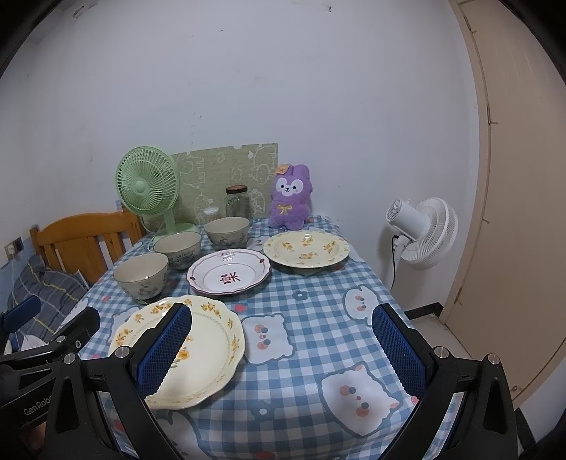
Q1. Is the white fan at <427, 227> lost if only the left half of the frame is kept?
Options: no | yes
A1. yes

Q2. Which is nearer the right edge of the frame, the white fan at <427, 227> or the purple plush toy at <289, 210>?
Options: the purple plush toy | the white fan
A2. the white fan

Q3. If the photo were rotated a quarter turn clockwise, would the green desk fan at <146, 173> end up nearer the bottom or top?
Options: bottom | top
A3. top

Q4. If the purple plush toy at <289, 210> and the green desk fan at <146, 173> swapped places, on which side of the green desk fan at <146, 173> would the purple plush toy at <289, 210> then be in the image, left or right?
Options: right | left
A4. left

